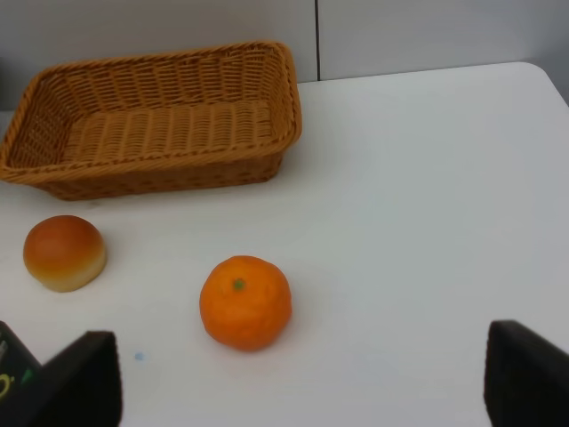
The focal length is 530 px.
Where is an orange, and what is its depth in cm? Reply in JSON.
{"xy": [245, 306], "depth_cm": 39.4}
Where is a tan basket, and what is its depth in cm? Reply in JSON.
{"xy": [202, 117], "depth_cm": 62.3}
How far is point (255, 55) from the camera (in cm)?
61.0
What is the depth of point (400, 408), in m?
0.380
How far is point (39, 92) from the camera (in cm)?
58.9
